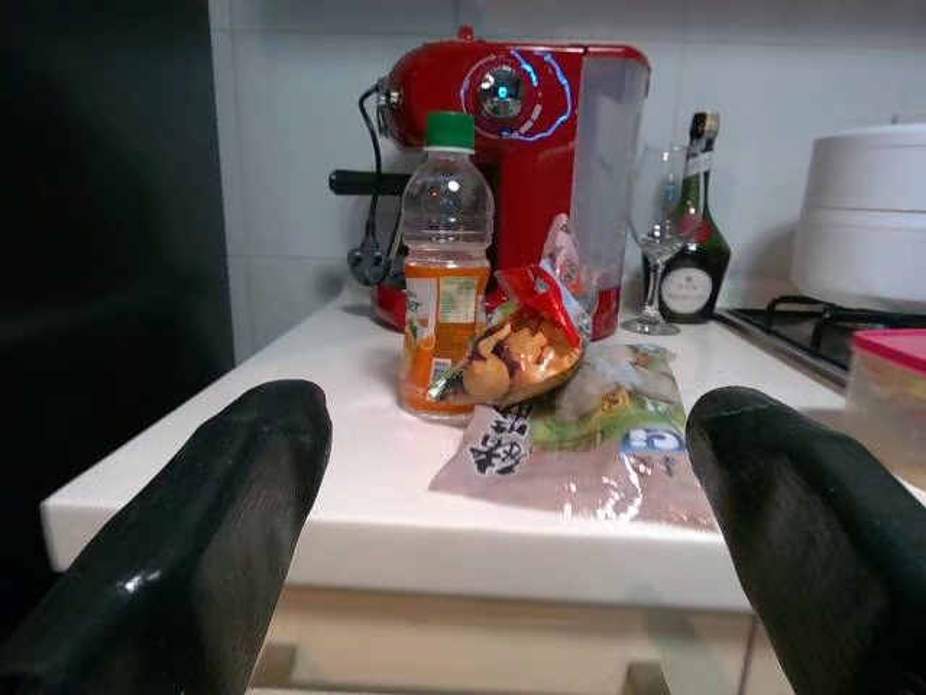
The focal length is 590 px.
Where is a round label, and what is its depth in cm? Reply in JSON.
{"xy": [686, 288], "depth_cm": 70.7}
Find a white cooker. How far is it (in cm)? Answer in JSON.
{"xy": [860, 245], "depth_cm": 58.7}
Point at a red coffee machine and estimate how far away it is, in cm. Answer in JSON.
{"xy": [554, 107], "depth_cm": 55.5}
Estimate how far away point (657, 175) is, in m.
0.686
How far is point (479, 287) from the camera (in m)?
0.366
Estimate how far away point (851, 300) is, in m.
0.601
